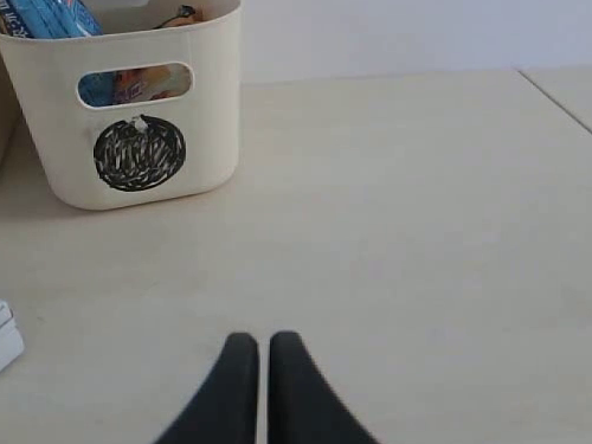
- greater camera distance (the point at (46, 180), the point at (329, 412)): The point at (46, 180).
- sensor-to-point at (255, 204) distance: 0.473 meters.
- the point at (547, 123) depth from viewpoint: 0.584 meters.
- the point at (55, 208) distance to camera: 0.464 meters.
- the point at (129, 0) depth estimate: 0.586 meters.
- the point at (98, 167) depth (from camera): 0.429 meters.
